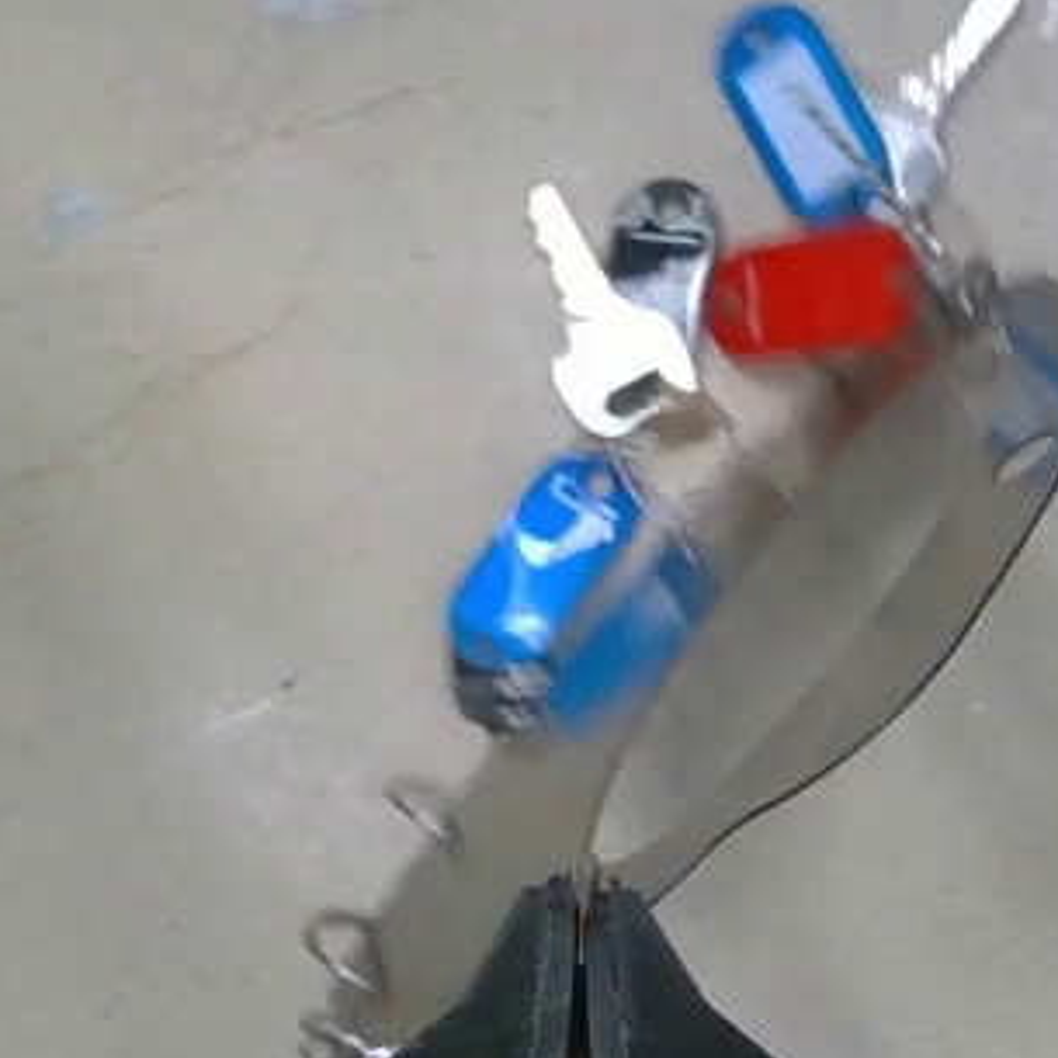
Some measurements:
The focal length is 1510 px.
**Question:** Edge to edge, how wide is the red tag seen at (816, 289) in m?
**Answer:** 0.022 metres.

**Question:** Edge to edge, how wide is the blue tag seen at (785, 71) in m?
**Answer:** 0.021 metres.

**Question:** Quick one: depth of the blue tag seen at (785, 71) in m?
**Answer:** 0.296 metres.

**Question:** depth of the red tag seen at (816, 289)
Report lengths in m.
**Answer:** 0.282 metres.

